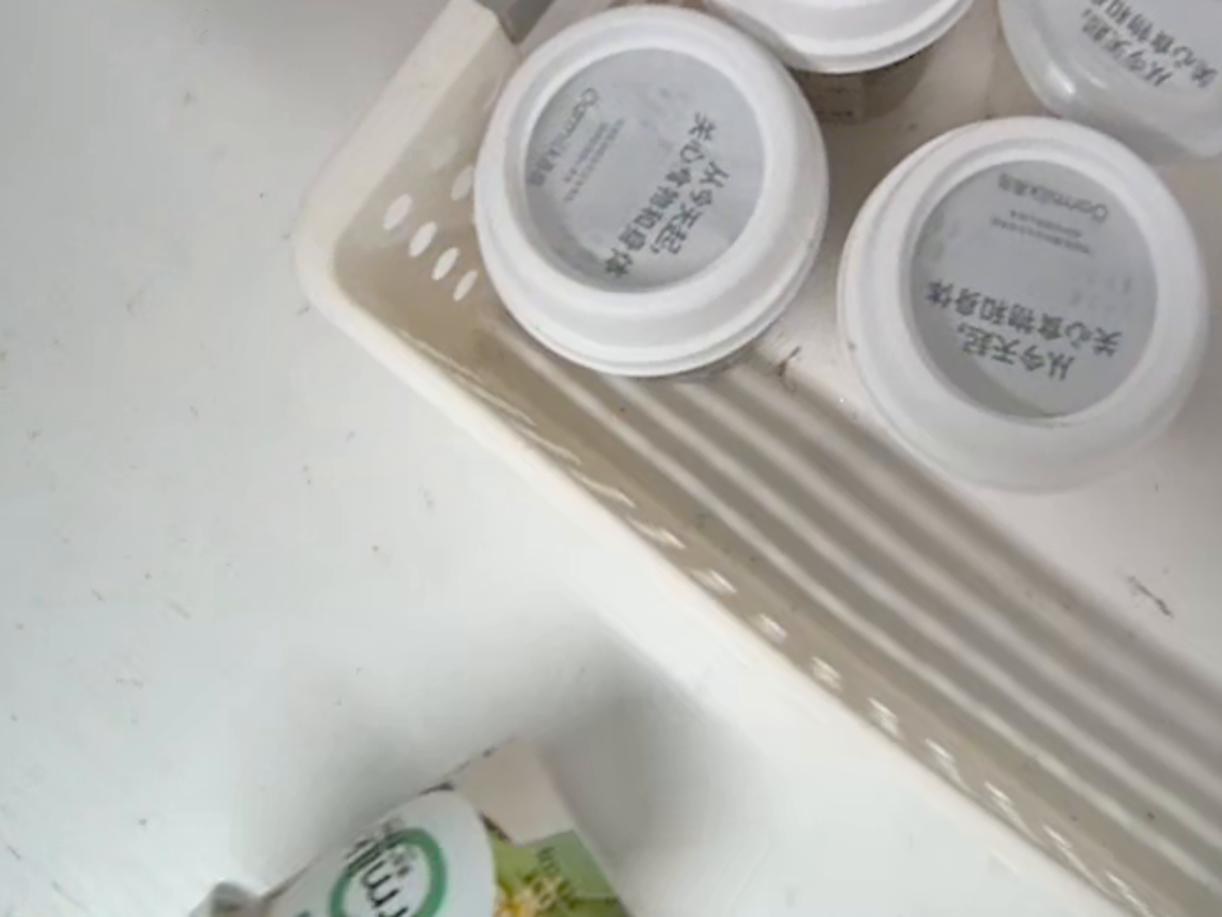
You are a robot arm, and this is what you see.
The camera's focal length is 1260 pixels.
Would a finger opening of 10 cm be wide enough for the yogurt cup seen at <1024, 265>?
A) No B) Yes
B
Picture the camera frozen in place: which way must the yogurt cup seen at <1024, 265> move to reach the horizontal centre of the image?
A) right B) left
B
